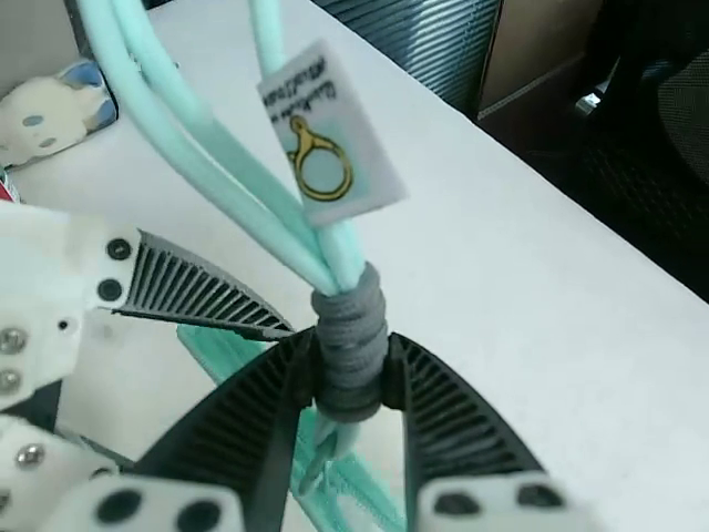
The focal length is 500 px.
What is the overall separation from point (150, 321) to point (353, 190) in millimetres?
349

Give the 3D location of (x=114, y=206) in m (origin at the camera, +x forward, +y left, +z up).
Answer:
(0.442, 0.221, 0.053)

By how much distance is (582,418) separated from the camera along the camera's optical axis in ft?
1.315

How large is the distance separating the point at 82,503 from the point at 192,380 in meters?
0.323

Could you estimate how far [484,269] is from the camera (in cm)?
45.6

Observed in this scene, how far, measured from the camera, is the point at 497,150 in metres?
0.527

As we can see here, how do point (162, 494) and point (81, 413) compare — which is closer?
point (162, 494)

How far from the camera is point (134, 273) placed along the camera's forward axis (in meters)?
0.133

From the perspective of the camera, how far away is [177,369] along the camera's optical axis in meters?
0.379

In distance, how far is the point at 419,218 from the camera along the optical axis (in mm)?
474

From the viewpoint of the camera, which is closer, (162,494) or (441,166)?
(162,494)

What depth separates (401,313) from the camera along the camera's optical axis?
424mm

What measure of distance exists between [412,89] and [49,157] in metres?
0.371

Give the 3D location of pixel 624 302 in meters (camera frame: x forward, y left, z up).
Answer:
(0.457, -0.236, -0.032)

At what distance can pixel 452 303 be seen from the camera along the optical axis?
0.435 meters

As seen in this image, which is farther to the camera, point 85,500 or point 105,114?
point 105,114

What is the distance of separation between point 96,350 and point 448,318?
27.9 centimetres
